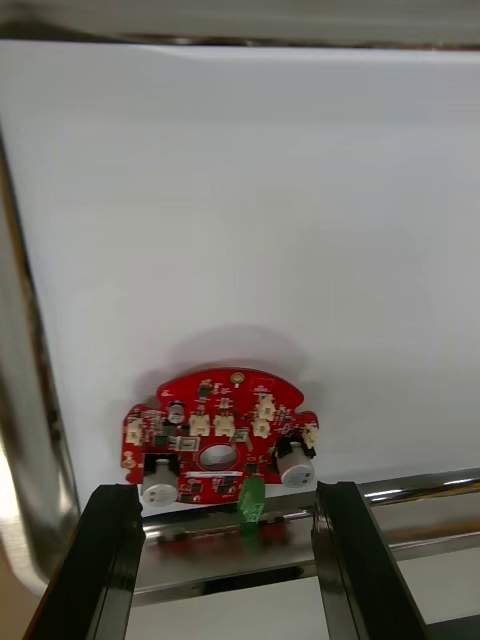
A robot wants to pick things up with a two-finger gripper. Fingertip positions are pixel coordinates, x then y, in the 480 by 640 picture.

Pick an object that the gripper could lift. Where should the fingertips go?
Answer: [[210, 490], [230, 339]]

